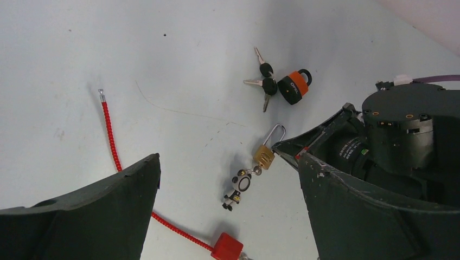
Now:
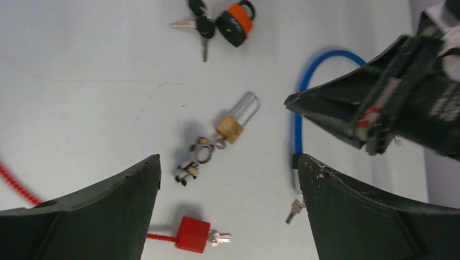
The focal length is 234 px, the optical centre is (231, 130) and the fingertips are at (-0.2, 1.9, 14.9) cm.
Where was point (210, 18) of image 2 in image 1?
[274, 80]
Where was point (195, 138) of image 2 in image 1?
[239, 170]
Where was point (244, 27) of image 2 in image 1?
[300, 90]
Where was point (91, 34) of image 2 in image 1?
[191, 81]
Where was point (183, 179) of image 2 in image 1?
[229, 206]
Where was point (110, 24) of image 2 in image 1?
[204, 75]
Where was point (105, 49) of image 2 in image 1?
[197, 92]
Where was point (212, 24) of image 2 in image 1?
[275, 84]
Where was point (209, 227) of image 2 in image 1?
[241, 248]
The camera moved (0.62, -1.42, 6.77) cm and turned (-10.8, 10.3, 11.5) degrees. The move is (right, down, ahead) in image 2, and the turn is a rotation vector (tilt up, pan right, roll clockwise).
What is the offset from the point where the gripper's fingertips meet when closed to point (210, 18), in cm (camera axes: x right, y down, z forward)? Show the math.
Same point in image 1: (274, 80)
Lens distortion: small, but there's too little parallax to triangulate reliably
Depth by eye ~ 29.5 cm
Right of the camera ~ -2.7 cm
Down from the camera ~ -14.3 cm
From the fingertips = (right, down, depth) - fingertips = (-2.7, -14.3, 29.5) - (-0.2, 1.9, 14.9) = (-2.5, -16.2, 14.6) cm
Between the fingers? no
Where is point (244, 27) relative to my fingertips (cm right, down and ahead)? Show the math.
Same point in image 1: (300, 90)
Lens distortion: small
Corrected for the turn = (300, 90) rotated by (10.8, -10.3, -11.5) degrees = (245, 36)
Shift in y = 36 - 27 = 9 px, too small to triangulate
Depth by eye ~ 30.8 cm
Right of the camera = (x - centre x) * depth / focal length = (244 - 231) * 30.8 / 234 = 1.7 cm
Down from the camera = (y - centre y) * depth / focal length = (27 - 130) * 30.8 / 234 = -13.6 cm
From the fingertips = (right, down, depth) - fingertips = (1.7, -13.6, 30.8) - (-0.2, 1.9, 14.9) = (1.9, -15.5, 15.9) cm
Between the fingers? no
